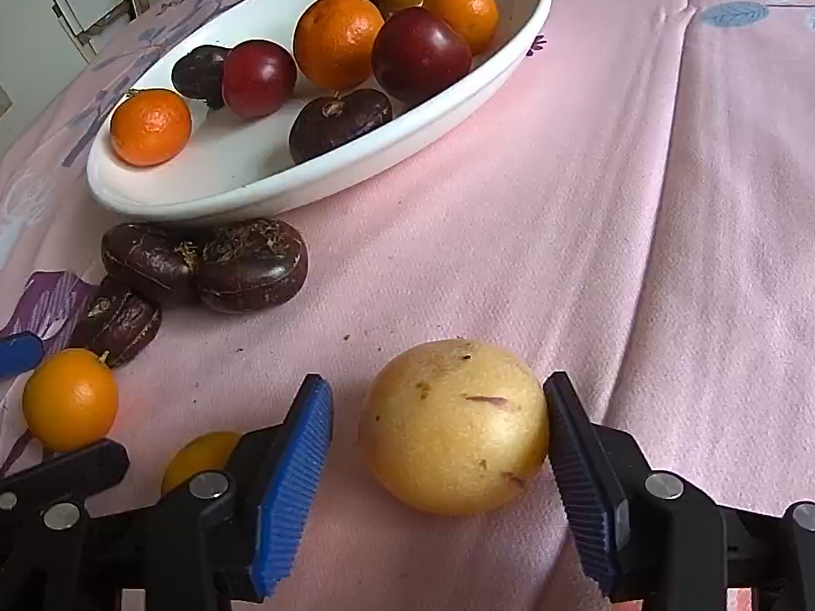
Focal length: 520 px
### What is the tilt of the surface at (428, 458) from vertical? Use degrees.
57

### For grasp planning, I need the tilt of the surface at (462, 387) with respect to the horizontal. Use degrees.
17

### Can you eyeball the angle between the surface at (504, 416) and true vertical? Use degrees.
54

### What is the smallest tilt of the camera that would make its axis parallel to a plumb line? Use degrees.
40

